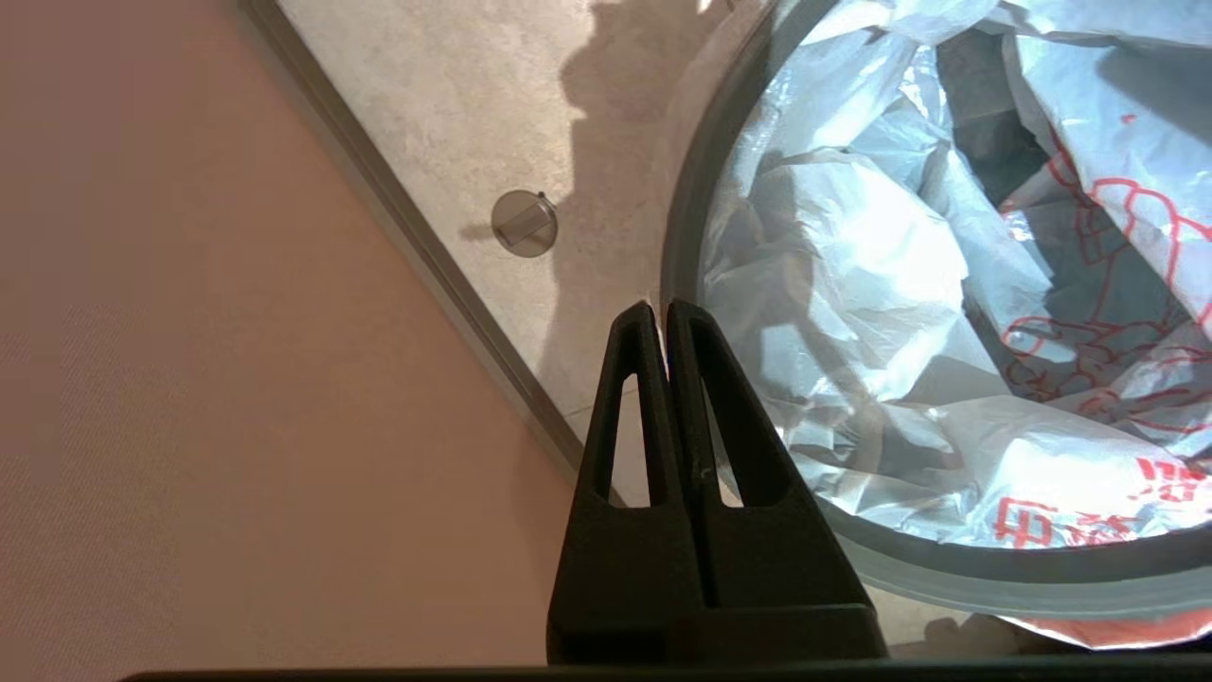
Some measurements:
3 centimetres of clearance, enough for the round door stop at <524, 223>?
A) Yes
B) No
Answer: B
what depth is the round door stop at <524, 223> at
A) 570 centimetres
B) 54 centimetres
C) 260 centimetres
D) 118 centimetres
Answer: B
